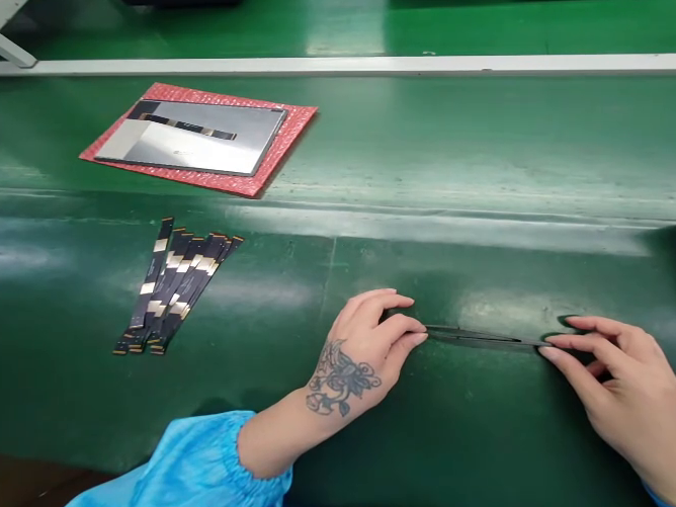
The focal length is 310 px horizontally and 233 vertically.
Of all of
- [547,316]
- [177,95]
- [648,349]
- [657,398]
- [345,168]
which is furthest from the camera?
[177,95]

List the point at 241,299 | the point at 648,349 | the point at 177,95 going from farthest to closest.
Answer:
the point at 177,95
the point at 241,299
the point at 648,349

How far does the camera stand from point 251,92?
1.546ft

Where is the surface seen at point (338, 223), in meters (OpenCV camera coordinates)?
(0.002, -0.044, 0.349)

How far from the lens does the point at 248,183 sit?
398 mm

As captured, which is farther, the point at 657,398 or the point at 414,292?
the point at 414,292

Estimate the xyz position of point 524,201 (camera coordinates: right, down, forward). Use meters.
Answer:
(0.207, -0.076, 0.320)

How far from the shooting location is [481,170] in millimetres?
343

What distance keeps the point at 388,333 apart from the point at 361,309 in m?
0.04

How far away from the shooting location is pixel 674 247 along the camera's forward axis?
26.8cm

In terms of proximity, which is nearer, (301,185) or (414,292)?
(414,292)

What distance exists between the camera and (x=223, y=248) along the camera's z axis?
0.37 m

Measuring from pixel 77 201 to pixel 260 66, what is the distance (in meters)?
0.37

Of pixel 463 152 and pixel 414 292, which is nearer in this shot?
pixel 414 292

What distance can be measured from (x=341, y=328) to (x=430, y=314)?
0.09m

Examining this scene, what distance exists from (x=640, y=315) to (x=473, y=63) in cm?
45.5

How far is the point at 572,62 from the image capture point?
1.183ft

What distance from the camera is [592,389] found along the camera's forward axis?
0.23 metres

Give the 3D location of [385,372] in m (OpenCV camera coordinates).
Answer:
(0.039, 0.121, 0.254)

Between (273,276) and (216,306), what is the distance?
70mm

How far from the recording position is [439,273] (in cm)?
30.8

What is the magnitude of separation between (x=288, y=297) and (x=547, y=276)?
26.0 cm

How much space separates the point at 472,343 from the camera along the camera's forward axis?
11.30 inches
